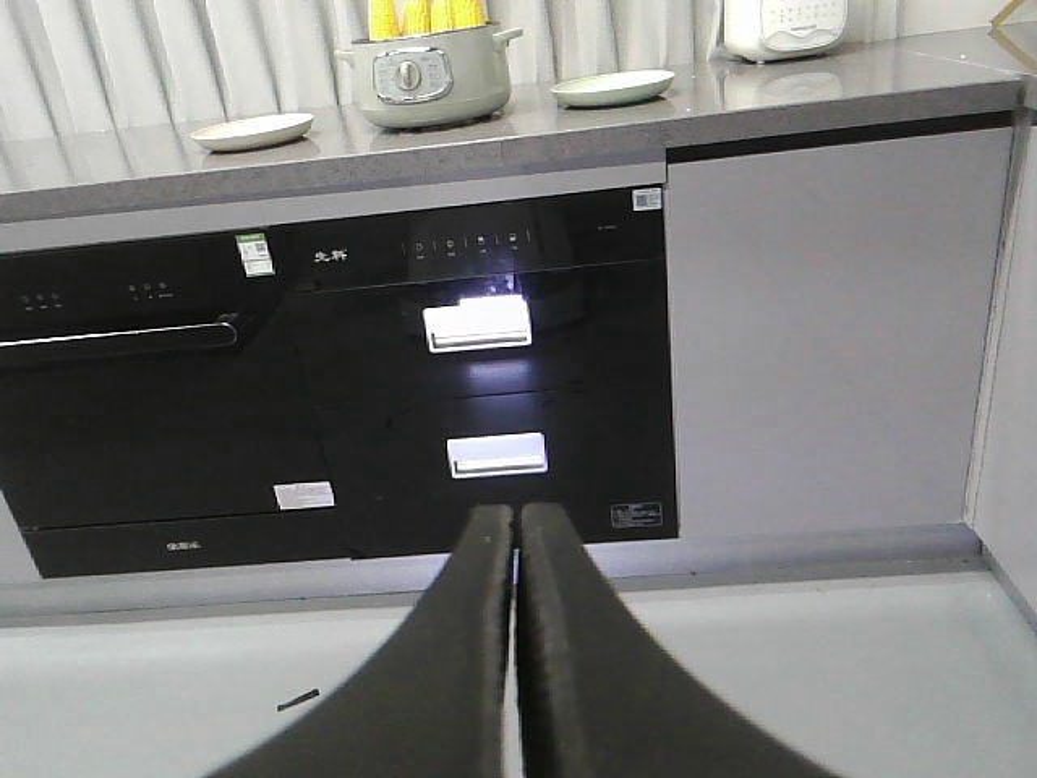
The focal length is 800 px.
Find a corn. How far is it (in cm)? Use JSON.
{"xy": [379, 28], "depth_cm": 128.0}
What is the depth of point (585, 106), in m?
1.23
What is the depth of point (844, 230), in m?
1.14
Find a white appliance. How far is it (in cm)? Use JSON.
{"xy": [765, 31], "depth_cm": 141.5}
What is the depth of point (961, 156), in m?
1.08
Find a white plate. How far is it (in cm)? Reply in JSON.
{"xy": [588, 98], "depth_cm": 121.3}
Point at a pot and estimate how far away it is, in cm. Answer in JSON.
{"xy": [430, 80], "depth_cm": 117.4}
